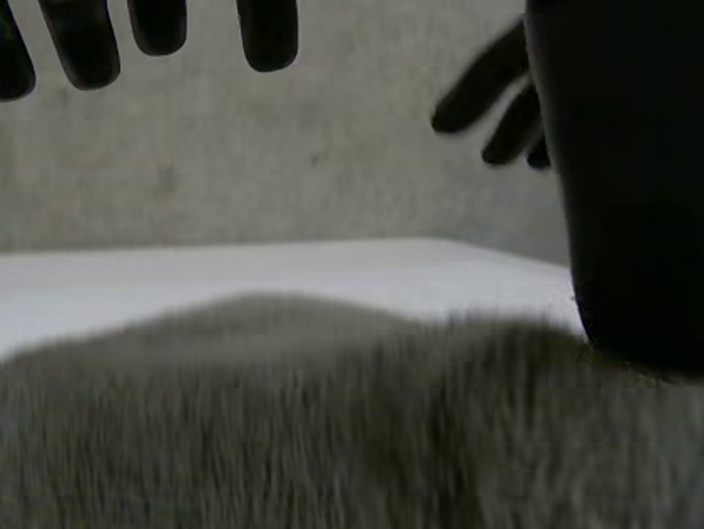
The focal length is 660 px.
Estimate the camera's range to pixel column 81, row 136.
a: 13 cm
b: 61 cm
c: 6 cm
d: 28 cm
b: 61 cm
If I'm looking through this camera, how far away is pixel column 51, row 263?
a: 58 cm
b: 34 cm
a: 58 cm
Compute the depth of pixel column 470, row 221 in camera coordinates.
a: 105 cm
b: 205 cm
a: 105 cm
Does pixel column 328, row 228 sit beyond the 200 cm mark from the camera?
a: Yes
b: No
b: No
